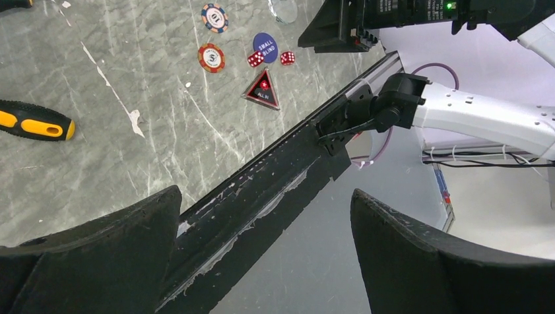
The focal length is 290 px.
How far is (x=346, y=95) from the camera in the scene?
0.581 m

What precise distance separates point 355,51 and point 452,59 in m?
0.379

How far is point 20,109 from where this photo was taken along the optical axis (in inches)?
9.52

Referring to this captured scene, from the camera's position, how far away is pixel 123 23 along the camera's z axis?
323 mm

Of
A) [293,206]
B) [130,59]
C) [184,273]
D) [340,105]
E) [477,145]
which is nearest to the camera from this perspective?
[130,59]

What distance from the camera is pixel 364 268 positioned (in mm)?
123

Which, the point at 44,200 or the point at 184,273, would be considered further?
the point at 184,273

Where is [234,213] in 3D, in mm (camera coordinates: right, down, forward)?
(-60, 79, 401)

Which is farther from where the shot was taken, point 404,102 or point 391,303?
point 404,102

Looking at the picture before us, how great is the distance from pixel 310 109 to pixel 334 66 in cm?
12.0

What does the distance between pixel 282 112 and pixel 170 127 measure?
0.187 metres

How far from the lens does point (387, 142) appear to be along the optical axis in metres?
0.673

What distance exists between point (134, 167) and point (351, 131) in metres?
0.389

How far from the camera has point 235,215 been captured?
401 mm

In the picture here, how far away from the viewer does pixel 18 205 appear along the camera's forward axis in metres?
0.257

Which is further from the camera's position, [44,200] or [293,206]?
[293,206]

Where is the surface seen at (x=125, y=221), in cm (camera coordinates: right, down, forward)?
(-5.1, 2.2, 9.5)

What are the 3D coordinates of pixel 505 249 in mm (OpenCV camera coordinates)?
(836, 337, 1030)

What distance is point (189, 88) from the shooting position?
1.213 feet

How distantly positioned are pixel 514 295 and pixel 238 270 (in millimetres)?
382

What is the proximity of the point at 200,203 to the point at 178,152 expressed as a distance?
0.073 metres

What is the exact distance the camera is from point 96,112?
0.301 metres

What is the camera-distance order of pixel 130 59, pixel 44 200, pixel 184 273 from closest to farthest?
pixel 44 200 < pixel 130 59 < pixel 184 273
